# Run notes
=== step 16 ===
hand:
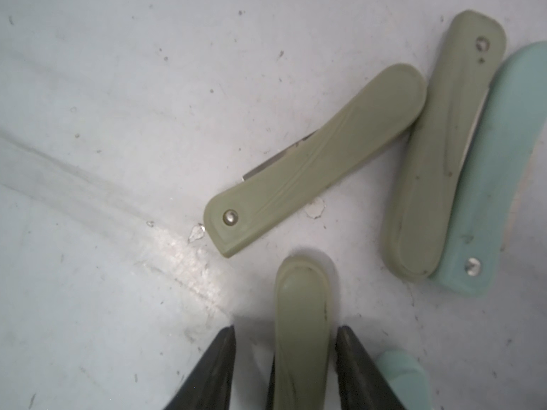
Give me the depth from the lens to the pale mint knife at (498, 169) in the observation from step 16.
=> approx. 3.3 in
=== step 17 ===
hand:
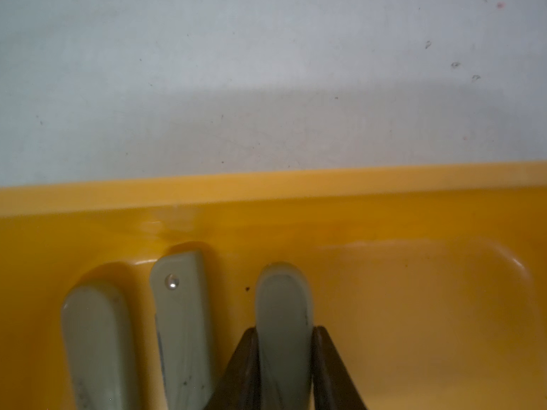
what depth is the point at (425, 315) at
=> approx. 4.1 in
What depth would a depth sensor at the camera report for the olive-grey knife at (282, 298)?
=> approx. 3.4 in
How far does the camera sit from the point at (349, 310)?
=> approx. 4.1 in
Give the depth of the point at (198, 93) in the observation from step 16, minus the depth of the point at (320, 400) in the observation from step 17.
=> 1.1 in
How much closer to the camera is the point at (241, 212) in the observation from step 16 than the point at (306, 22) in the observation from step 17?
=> 1.3 in
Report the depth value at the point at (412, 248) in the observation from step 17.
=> approx. 4.2 in
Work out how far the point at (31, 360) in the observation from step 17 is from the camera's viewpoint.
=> approx. 3.5 in
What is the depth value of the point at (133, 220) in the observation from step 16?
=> approx. 4.0 in
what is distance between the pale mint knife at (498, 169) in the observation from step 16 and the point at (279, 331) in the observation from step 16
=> approx. 3.9 in
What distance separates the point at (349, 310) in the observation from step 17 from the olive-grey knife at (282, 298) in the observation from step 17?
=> approx. 1.5 in
